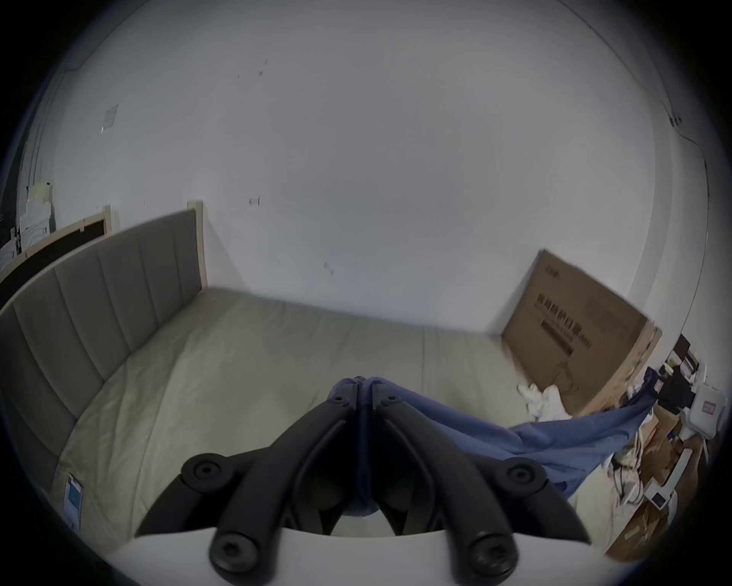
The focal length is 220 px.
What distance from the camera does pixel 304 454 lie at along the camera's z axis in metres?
0.054

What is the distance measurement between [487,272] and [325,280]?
0.690 m

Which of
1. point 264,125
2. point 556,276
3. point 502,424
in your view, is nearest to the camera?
point 502,424

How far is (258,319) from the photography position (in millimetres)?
722

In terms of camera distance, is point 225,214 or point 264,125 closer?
point 264,125

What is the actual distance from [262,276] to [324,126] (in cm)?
64.1

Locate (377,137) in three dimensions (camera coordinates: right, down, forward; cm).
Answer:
(3.8, -53.4, 61.9)

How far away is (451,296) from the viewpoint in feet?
2.949

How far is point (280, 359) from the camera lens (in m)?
0.583

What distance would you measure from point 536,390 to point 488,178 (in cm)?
82.9

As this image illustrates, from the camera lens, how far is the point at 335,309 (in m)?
0.916

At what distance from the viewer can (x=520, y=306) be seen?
896 millimetres

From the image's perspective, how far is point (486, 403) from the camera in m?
0.565

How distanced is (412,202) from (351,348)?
554 mm

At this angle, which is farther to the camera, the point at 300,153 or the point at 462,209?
the point at 462,209

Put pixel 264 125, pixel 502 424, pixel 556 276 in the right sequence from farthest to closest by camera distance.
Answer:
pixel 556 276 → pixel 264 125 → pixel 502 424

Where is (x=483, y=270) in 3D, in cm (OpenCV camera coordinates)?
(50.5, -10.1, 84.0)

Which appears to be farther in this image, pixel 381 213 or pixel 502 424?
pixel 381 213

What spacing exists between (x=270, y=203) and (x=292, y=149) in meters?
0.217

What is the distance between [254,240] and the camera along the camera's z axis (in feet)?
2.572

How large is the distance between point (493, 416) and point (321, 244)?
0.838 metres

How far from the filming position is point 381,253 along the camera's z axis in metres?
0.813

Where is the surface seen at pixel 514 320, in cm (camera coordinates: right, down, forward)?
(74.8, 13.5, 92.2)
